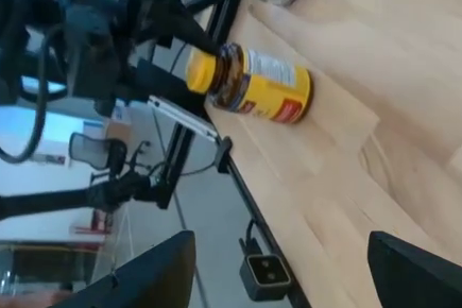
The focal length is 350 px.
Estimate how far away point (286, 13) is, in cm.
47.1
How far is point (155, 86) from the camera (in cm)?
37.4
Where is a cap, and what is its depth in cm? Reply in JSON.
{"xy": [200, 70], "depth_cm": 34.9}
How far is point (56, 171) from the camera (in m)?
4.876
